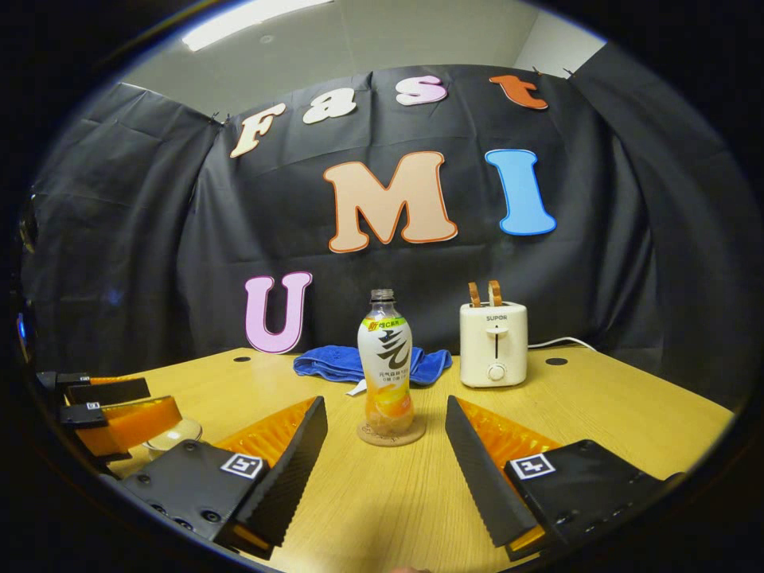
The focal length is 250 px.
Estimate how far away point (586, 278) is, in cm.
66.7
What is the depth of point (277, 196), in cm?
83.1
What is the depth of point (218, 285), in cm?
88.3
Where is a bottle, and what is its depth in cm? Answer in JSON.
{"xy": [382, 335], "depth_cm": 28.1}
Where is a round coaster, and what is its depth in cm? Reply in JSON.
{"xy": [403, 438], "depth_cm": 28.2}
